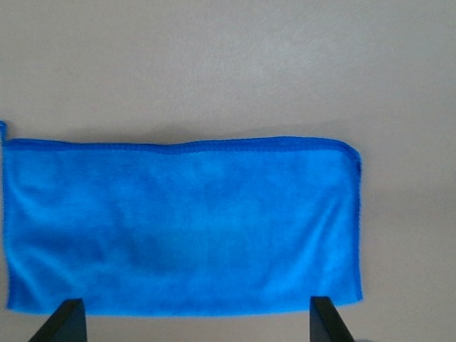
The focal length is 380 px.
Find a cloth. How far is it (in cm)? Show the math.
Position in the image: (211, 228)
Edge pixels: (3, 216), (359, 226)
Size in the image = sqrt((359 - 3)**2 + (226 - 216)**2) = 356 px
True size ~ 29.1 cm
Depth = focal length * true size / size in the image = 380 * 29.1 / 356 = 31.1 cm
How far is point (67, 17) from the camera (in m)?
0.285
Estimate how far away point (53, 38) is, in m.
0.287
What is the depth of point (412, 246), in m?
0.326
